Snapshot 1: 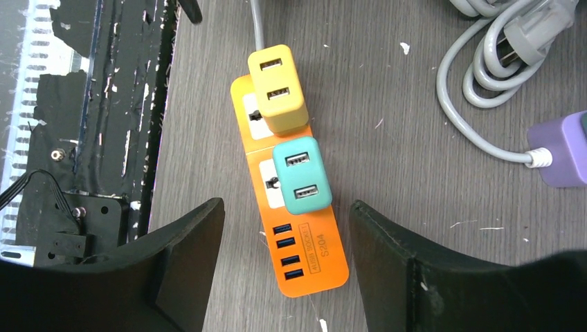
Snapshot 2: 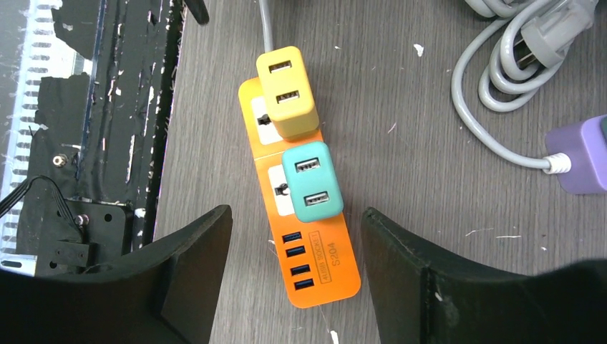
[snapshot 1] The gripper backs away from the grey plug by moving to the left.
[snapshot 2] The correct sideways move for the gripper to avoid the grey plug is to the left.
